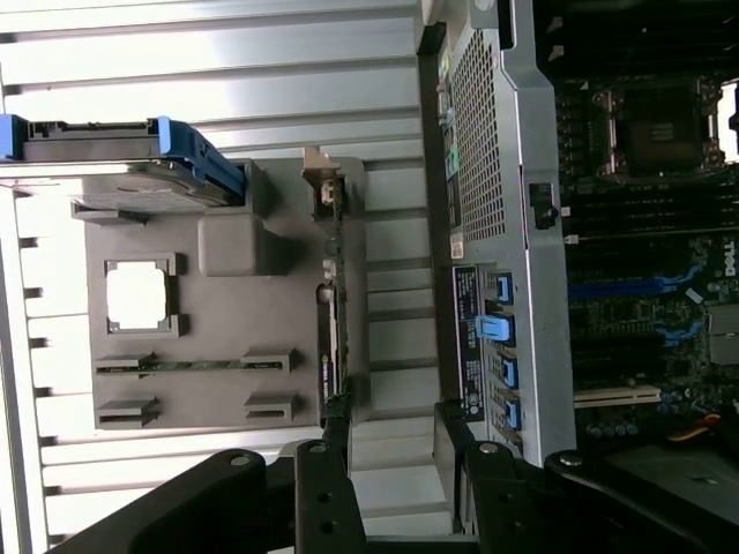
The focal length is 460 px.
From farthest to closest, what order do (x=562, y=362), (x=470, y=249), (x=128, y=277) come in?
(x=128, y=277) → (x=470, y=249) → (x=562, y=362)

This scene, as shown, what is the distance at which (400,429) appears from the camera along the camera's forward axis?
0.36 m

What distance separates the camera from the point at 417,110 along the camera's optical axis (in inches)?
14.10

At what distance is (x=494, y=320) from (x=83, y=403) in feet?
1.09

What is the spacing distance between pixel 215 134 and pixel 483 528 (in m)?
0.35

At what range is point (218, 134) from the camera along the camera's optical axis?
0.36 metres

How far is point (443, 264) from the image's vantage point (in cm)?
34.6

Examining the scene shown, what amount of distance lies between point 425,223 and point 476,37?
0.485 ft

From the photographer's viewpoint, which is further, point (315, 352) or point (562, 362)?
point (315, 352)

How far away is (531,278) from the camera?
19.3 centimetres

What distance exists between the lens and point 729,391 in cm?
35.0

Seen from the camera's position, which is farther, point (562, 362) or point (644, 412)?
point (644, 412)

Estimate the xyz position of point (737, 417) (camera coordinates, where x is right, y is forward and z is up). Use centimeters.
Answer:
(28.3, 34.4, -10.3)

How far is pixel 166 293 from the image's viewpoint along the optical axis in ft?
1.11

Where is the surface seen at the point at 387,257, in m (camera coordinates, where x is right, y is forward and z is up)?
(0.015, 0.362, 0.020)

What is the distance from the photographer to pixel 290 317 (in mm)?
357

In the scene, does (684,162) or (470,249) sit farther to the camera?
(684,162)

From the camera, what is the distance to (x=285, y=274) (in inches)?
13.97

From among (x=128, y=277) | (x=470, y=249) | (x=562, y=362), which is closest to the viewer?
(x=562, y=362)

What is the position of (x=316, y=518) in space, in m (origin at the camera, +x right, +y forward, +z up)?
(-0.009, 0.078, -0.041)

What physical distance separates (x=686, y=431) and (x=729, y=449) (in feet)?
0.08

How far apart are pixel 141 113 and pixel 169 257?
12.0 cm

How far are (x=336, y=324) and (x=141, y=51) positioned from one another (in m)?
0.27
